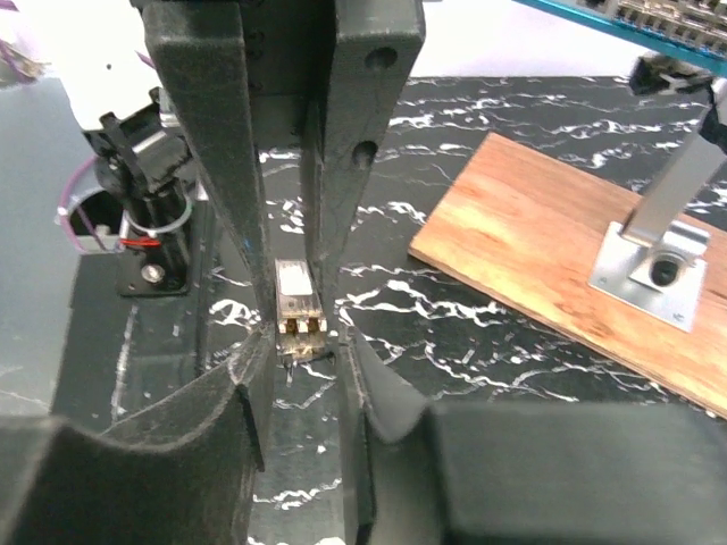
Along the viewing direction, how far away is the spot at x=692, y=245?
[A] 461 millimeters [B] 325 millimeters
A
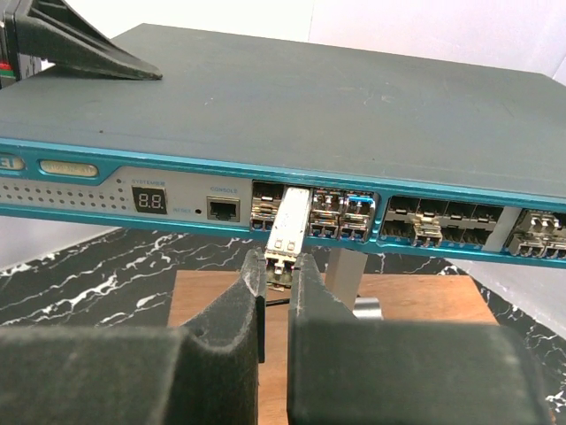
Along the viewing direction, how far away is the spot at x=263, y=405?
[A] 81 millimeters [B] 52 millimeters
A
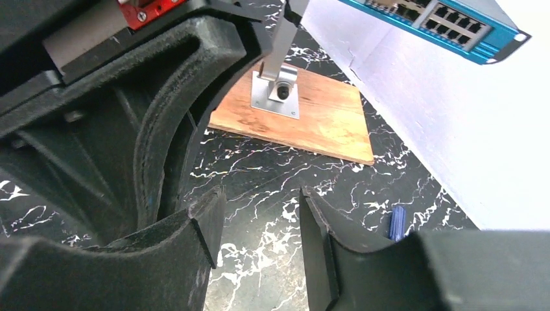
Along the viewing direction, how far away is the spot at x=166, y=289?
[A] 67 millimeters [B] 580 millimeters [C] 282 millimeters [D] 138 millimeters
A
